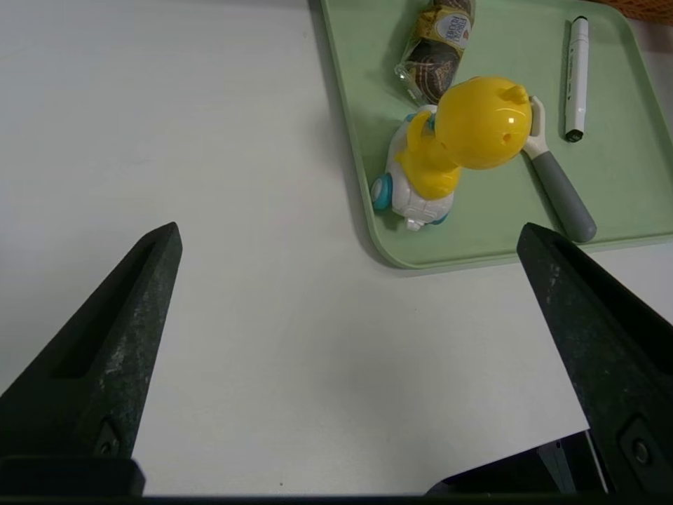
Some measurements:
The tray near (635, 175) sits 47.6 centimeters from the camera.
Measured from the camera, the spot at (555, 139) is 44.1 centimeters away.
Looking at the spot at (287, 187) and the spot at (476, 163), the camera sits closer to the spot at (476, 163).
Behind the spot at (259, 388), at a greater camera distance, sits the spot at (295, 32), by 7.8 centimeters.
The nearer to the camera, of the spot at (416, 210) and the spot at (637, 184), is the spot at (416, 210).
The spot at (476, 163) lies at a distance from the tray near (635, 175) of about 30.5 centimeters.
